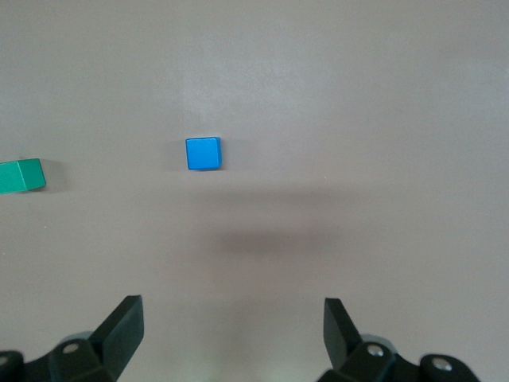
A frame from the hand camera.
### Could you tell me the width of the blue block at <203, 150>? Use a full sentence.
The blue block at <203, 150> is approximately 53 millimeters in width.

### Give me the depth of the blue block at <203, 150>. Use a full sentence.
The distance from the camera to the blue block at <203, 150> comes out to 490 millimeters.

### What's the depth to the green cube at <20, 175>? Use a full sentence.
The z-distance from the camera to the green cube at <20, 175> is 494 millimeters.

